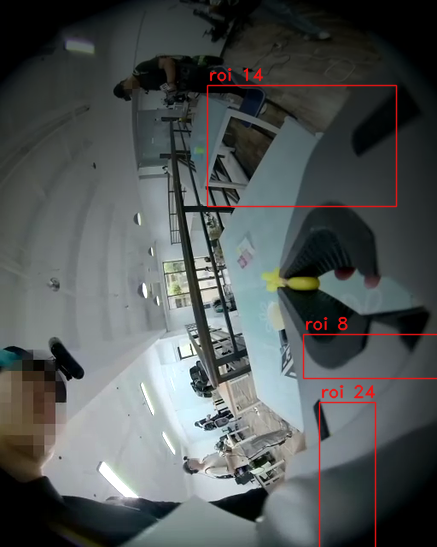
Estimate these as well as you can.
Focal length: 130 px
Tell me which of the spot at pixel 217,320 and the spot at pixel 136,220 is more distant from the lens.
the spot at pixel 136,220

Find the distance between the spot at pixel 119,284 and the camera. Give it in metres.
roughly 4.48 m

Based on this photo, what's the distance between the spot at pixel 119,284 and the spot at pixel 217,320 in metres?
roughly 4.13 m

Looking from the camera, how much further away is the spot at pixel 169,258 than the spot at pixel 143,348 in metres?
roughly 4.20 m

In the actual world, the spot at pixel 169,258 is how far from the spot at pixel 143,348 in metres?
roughly 5.14 m

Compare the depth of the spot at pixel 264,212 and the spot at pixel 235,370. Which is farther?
the spot at pixel 235,370

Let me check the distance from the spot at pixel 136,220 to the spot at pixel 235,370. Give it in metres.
roughly 5.83 m

